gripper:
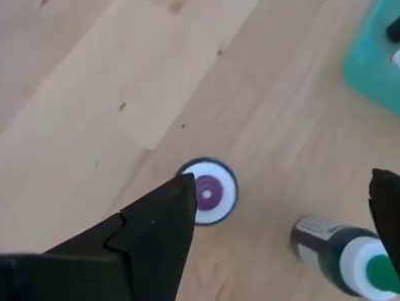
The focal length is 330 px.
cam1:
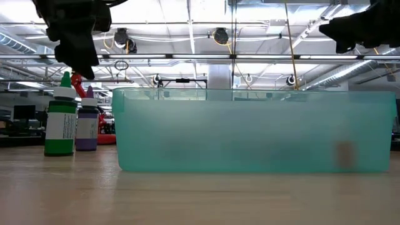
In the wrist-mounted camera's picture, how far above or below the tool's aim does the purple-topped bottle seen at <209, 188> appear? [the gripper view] 22 mm down
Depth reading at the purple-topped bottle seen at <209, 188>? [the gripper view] ~145 mm
